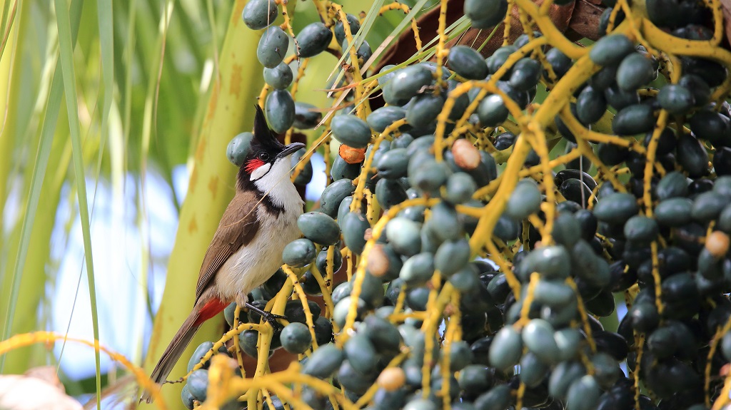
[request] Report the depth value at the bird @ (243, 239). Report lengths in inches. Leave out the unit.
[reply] 30.8
